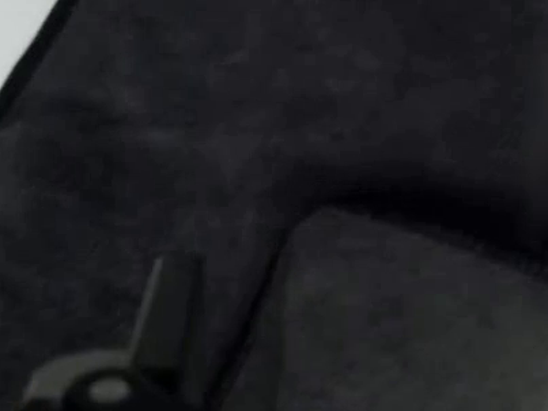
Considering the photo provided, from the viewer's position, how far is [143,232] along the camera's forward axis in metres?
0.264

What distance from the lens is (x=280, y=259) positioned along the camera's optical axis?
252 mm

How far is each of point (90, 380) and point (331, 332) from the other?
132mm

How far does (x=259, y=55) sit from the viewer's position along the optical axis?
27.0cm

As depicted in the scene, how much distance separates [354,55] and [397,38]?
0.012 metres

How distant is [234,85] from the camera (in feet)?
0.888

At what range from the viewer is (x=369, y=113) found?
0.263 m

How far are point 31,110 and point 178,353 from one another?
17.8 centimetres

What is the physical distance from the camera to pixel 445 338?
9.44 inches

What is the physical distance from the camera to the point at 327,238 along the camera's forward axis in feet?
0.807

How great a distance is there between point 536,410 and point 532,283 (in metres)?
0.032

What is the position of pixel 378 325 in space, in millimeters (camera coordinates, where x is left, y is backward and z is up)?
(-25, -241, -29)

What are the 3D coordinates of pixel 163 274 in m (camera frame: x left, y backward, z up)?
(0.016, -0.148, -0.010)

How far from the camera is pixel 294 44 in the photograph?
0.878 ft

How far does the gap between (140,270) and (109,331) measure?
1.8 cm

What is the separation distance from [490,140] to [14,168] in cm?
13.0

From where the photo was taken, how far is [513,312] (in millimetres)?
239

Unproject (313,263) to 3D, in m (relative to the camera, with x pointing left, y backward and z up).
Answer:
(-0.010, -0.245, -0.014)
